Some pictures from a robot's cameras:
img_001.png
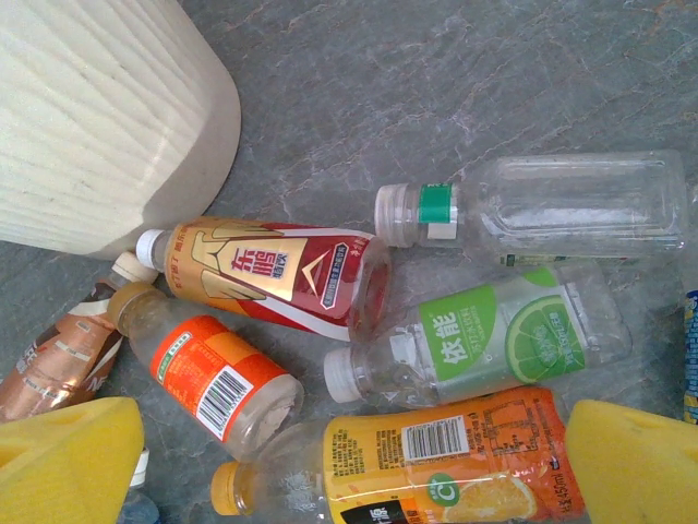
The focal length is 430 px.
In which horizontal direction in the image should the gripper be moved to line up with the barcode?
right
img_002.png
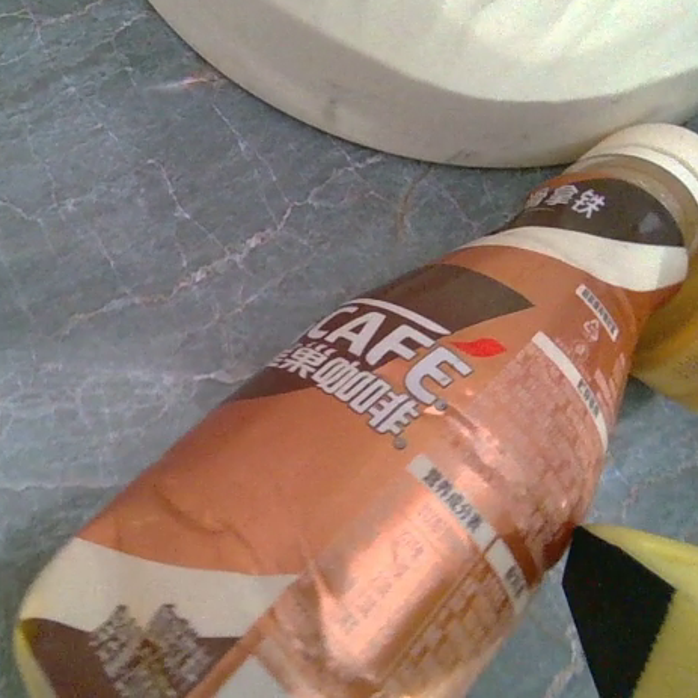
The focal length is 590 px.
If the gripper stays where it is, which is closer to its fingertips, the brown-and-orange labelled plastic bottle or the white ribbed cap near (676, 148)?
brown-and-orange labelled plastic bottle
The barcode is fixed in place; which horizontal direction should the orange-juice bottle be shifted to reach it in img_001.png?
right
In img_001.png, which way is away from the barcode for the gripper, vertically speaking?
up
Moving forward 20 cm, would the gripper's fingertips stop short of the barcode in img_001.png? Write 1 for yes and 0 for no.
0
